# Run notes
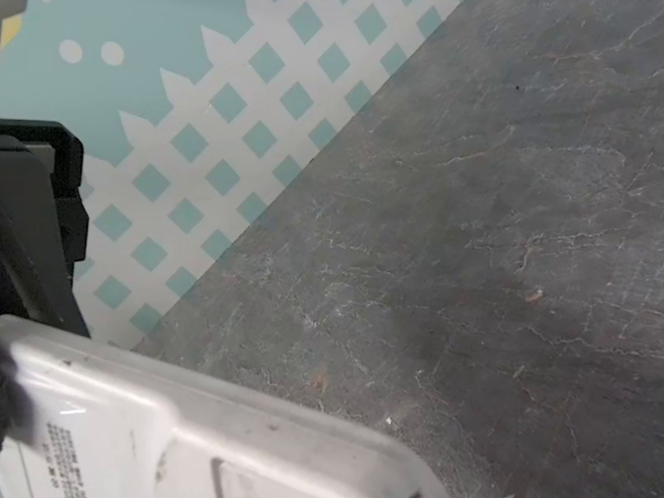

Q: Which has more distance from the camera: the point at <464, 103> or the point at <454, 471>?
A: The point at <464, 103>
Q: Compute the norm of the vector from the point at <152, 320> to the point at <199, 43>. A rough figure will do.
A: Approx. 12 inches
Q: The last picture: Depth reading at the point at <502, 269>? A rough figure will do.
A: Approx. 11 inches
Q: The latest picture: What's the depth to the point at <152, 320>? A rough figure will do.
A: Approx. 27 inches
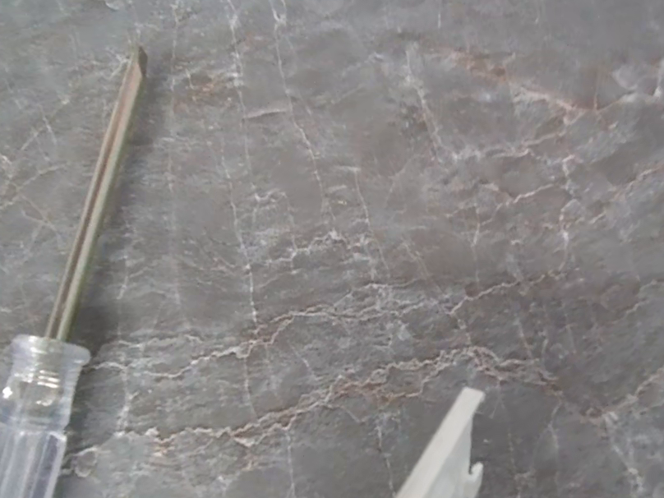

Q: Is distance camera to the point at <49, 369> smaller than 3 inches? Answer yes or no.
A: No
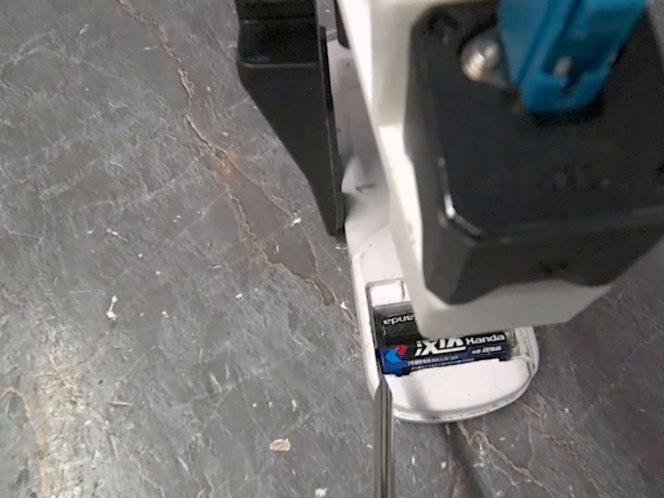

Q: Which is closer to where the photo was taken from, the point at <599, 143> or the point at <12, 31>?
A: The point at <599, 143>
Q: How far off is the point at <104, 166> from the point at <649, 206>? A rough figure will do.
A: Approx. 8 inches
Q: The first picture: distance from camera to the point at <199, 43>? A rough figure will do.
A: Approx. 25 inches
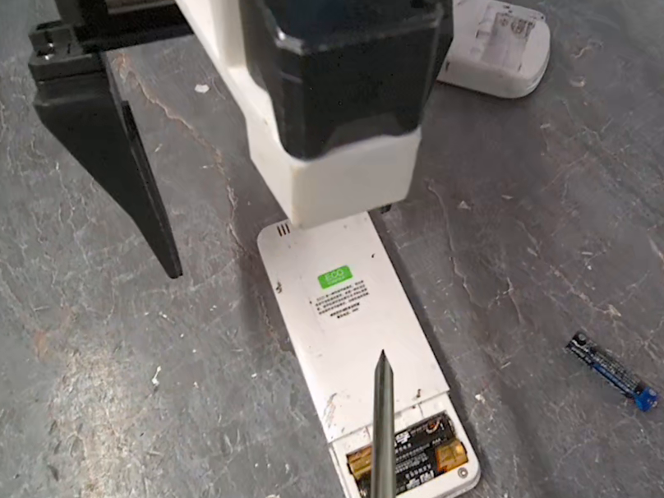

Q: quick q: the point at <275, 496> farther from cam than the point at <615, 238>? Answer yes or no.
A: No
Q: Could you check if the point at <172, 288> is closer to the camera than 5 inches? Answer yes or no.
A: No
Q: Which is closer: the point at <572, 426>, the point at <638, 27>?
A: The point at <572, 426>
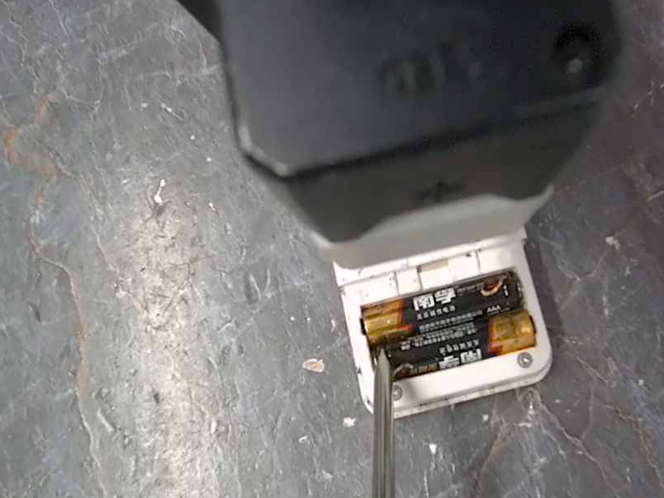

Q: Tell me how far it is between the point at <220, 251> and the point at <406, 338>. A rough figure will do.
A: Approx. 3 inches
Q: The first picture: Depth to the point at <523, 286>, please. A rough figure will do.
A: Approx. 10 inches
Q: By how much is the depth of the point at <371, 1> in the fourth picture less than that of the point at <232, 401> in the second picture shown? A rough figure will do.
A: 1 inch
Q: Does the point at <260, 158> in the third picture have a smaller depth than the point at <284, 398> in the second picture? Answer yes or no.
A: No
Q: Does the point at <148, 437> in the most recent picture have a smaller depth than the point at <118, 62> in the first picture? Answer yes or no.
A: Yes
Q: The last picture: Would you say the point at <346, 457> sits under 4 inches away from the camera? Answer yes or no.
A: No
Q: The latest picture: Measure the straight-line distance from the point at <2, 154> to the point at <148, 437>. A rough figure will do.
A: Approx. 4 inches
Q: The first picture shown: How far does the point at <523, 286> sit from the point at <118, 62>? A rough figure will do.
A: Approx. 20 inches
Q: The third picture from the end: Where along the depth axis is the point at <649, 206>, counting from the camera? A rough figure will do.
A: Approx. 3 inches
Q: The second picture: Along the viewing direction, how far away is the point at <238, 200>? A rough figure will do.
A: Approx. 6 inches
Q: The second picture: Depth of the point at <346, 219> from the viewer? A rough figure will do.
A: Approx. 5 inches
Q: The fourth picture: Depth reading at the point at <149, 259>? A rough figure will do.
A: Approx. 11 inches
